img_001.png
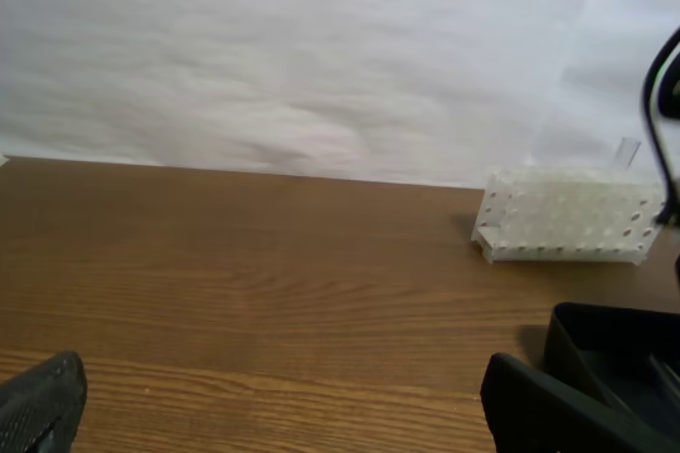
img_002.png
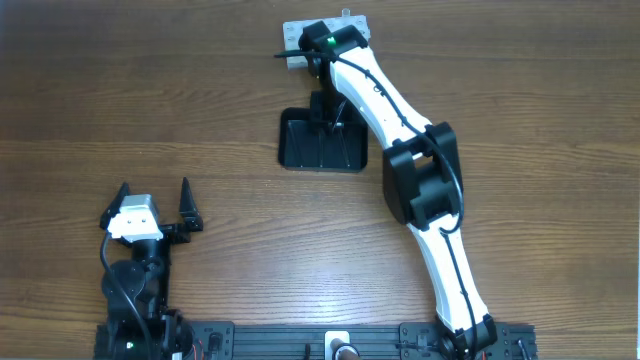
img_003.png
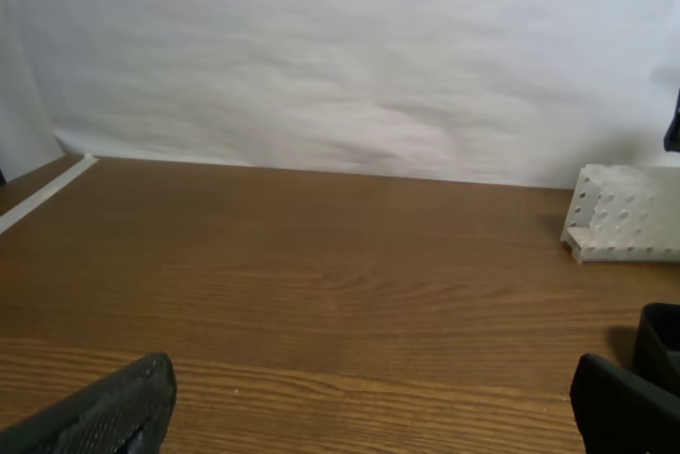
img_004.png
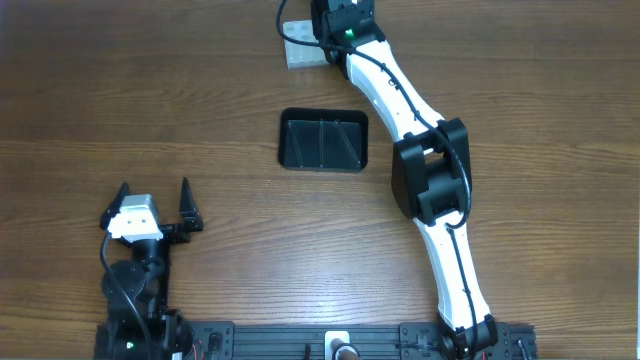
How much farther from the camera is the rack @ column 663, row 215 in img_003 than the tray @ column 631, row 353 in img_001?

95 millimeters

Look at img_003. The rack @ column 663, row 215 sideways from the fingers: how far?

right: 286 millimeters

